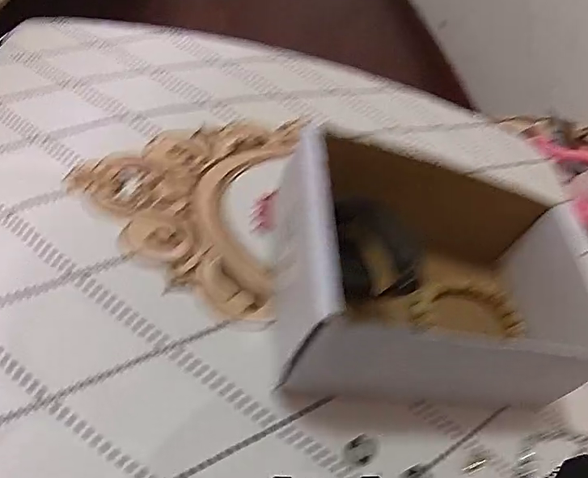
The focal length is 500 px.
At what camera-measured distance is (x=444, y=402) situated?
25.1 centimetres

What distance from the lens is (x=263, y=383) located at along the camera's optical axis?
228 millimetres

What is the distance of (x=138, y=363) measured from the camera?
0.216 meters

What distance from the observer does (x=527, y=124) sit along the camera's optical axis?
0.979m

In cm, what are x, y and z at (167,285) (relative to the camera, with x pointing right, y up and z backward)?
(-6.5, -2.2, -24.8)

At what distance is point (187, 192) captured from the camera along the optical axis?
0.966 ft

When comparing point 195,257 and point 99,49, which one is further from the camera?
point 99,49

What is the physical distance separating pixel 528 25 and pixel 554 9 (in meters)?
0.110

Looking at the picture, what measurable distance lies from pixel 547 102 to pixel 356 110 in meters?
0.926

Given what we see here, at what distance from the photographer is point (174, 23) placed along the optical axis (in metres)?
1.354

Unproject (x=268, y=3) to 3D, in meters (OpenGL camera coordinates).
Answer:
(-0.097, 0.856, -1.643)

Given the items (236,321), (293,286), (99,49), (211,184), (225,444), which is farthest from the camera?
(99,49)

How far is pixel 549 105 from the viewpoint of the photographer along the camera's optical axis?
3.597 ft

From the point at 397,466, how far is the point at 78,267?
19.1 centimetres

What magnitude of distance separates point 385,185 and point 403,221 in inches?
1.32

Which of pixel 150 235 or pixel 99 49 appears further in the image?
pixel 99 49

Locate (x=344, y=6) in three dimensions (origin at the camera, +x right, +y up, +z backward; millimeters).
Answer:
(186, 963, -1861)

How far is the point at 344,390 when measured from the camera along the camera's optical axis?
229mm

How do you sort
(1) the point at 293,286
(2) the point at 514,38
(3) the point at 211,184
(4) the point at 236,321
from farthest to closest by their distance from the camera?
(2) the point at 514,38, (3) the point at 211,184, (4) the point at 236,321, (1) the point at 293,286

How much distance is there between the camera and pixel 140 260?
25.3 centimetres

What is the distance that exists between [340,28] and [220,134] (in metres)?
1.522

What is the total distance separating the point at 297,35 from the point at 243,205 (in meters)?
1.383

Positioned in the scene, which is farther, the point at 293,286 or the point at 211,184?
the point at 211,184
